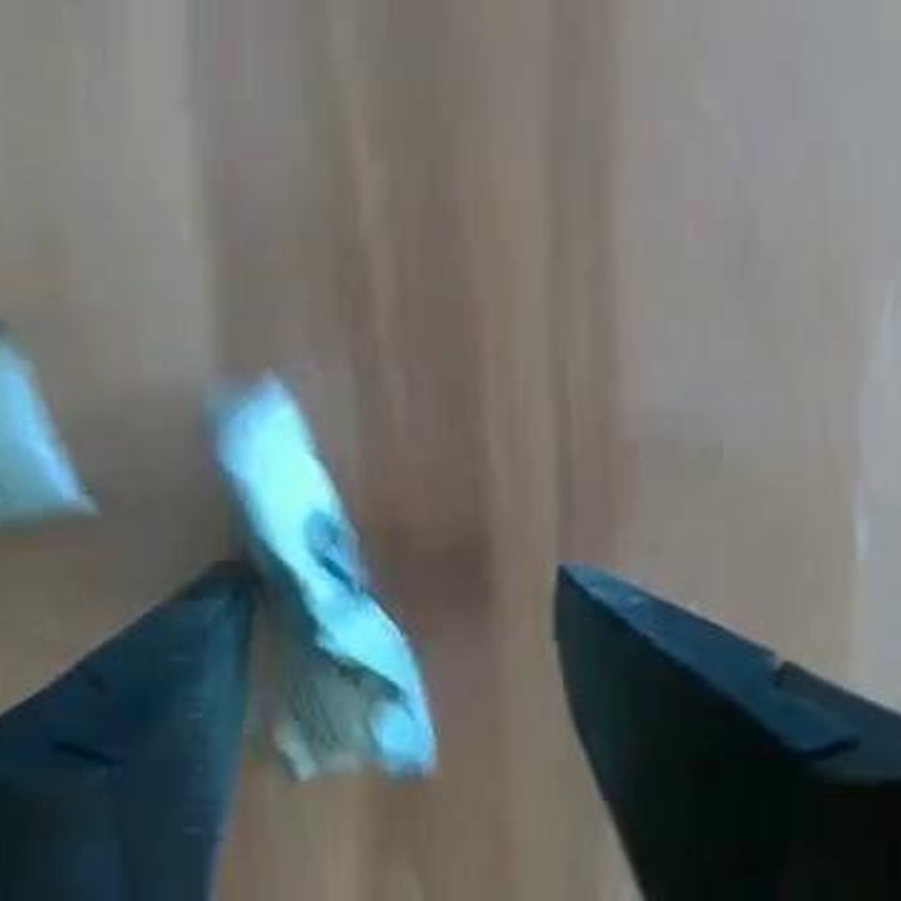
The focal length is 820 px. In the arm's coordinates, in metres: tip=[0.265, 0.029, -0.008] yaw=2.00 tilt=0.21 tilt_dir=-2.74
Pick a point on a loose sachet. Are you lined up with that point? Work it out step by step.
Loose sachet: pixel (319, 614)
Spot straight below the gripper: (411, 582)
Error right in the image ≈ -0.013 m
Error up in the image ≈ 0.000 m
Image right, in the arm's axes = (cos(yaw), sin(yaw)) = (cos(2.00), sin(2.00)) = (-0.416, 0.909)
Image up, in the arm's axes = (-sin(yaw), cos(yaw)) = (-0.909, -0.416)
Move = error right * image right + error up * image up = -0.013 * (-0.416, 0.909) + 0.000 * (-0.909, -0.416) = (0.005, -0.012) m
Target = tip + move = (0.265, 0.029) + (0.005, -0.012) = (0.270, 0.017) m
Length of the move = sqrt(0.005^2 + (-0.012)^2) = 0.013 m
Lined up (within 0.02 m)? 0.013 < 0.02, so yes
